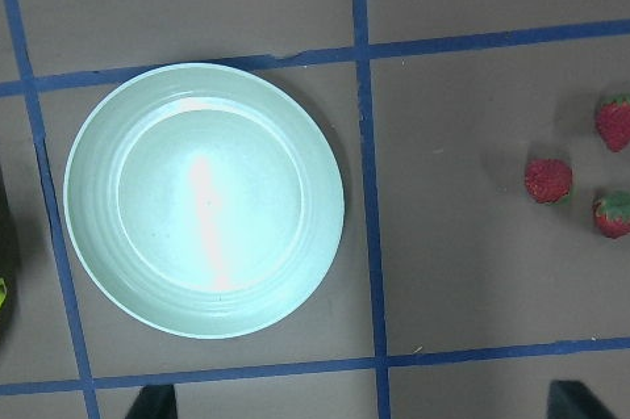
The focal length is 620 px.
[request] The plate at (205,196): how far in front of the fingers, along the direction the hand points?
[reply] 29.6 cm from the fingertips.
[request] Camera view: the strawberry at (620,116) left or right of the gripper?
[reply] Right for the strawberry at (620,116).
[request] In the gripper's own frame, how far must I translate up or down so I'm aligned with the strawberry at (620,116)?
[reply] It's 7.2 cm up.
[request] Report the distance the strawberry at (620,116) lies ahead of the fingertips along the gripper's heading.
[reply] Roughly 27.6 cm.
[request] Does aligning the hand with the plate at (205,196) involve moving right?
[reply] No
